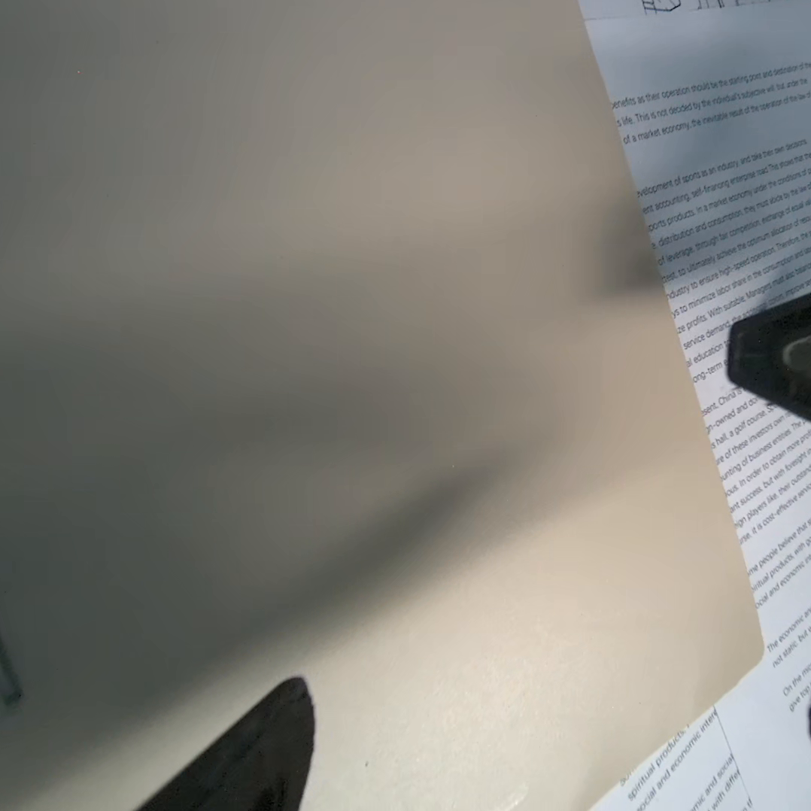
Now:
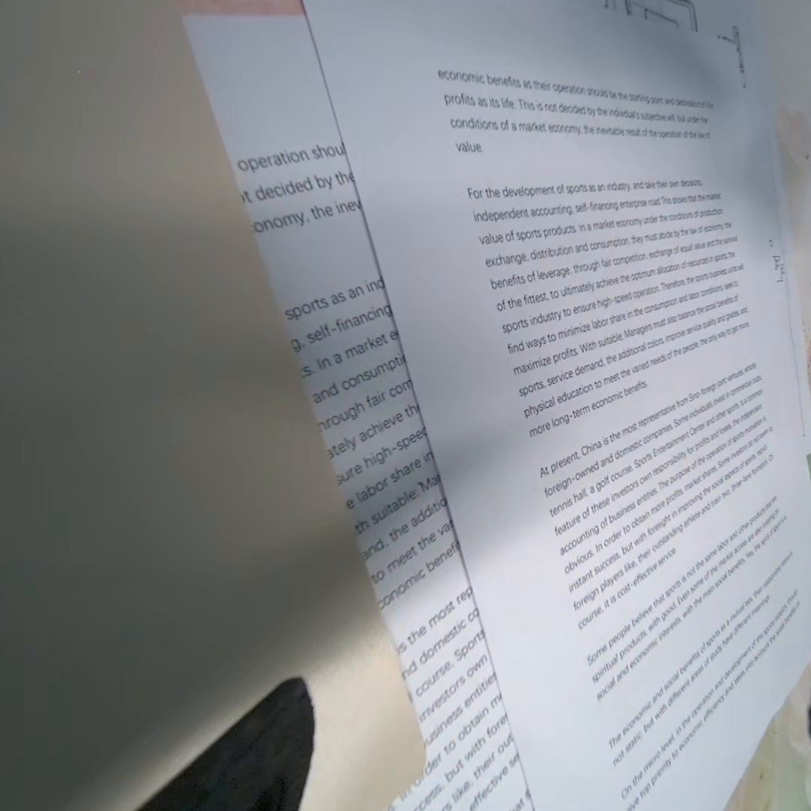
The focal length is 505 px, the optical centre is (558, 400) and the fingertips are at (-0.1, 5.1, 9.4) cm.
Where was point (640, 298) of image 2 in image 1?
[757, 261]
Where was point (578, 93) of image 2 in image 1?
[684, 93]
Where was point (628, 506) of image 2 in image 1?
[765, 446]
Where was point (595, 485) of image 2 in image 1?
[733, 430]
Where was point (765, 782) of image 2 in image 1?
out of view
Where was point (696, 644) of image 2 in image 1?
out of view
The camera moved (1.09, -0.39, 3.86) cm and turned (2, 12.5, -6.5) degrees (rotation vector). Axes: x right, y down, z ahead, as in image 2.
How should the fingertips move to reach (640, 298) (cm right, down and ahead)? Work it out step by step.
Same point in image 1: (757, 261)
Lens distortion: small
With the camera's turn undone = (757, 261) rotated by (-2, -12.5, 6.5) degrees = (649, 303)
Parallax in x = 649 - 640 = 9 px, too small to triangulate
Depth ~ 19.8 cm
Right of the camera ~ 3.2 cm
Down from the camera ~ -3.8 cm
Offset = (right, down, depth) - fingertips = (3.2, -3.8, 19.8) - (-0.1, 5.1, 9.4) = (3.3, -8.9, 10.4) cm
Would closing now pinch that exact spot? no
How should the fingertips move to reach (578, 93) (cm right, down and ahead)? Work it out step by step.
Same point in image 1: (684, 93)
Lens distortion: small
With the camera's turn undone = (684, 93) rotated by (-2, -12.5, 6.5) degrees = (601, 136)
Parallax in y = 136 - 93 = 43 px
Pixels from centre = 136 - 400 = -264 px
Depth = (focal length * move down - pixels from centre * move ahead) / parallax = (505 * (-0.39) - (-264) * 3.86) / 43 = (-196.95 - (-1019.04)) / 43 = 822.09 / 43 = 19.1 cm
Right of the camera ~ 0.8 cm
Down from the camera ~ -10.9 cm
Offset = (right, down, depth) - fingertips = (0.8, -10.9, 19.1) - (-0.1, 5.1, 9.4) = (0.9, -16.0, 9.7) cm
Would closing now pinch that exact spot? no
